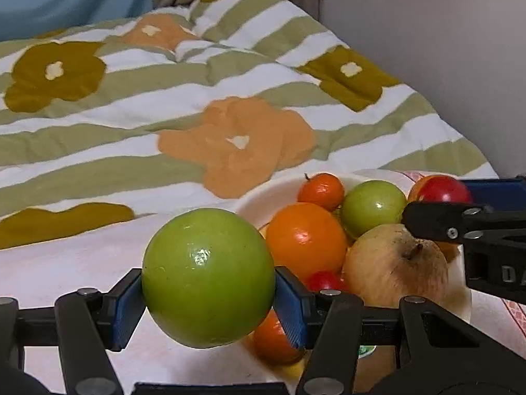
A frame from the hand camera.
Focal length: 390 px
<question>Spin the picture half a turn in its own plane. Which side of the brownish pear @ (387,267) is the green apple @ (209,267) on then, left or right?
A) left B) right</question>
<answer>B)</answer>
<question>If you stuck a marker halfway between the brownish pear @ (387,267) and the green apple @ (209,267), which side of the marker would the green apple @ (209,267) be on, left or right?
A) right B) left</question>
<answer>B)</answer>
